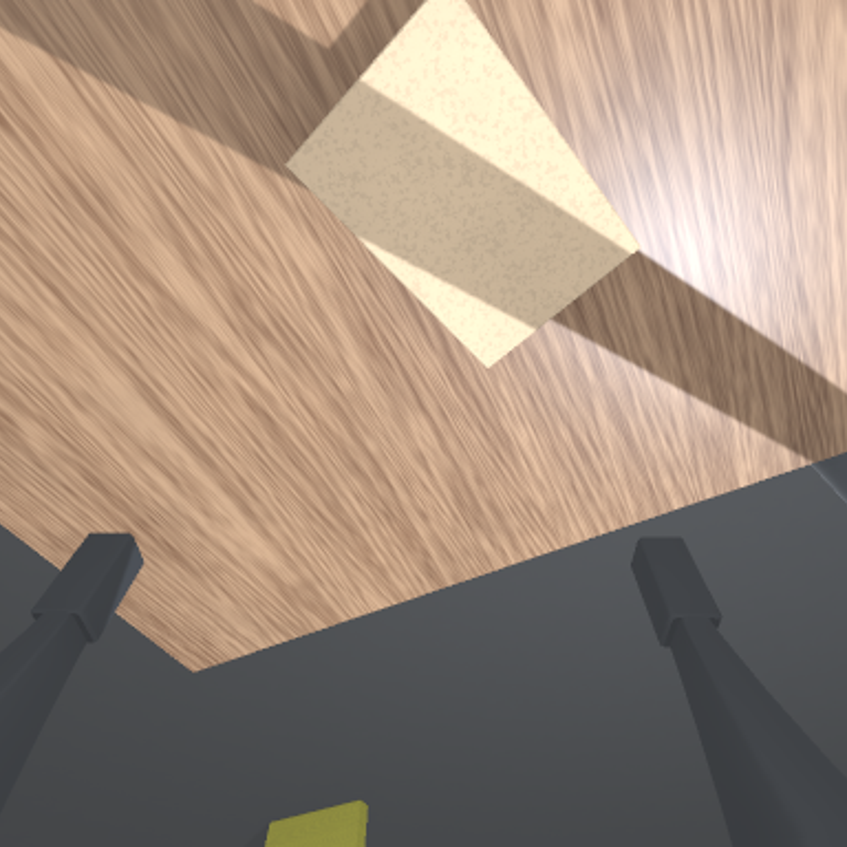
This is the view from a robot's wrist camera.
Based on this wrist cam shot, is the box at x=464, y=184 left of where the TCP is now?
No.
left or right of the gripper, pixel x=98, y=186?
Left.
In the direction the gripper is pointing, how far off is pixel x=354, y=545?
240 mm.
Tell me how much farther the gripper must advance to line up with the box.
207 mm.
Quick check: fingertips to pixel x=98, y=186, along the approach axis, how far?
234 mm.
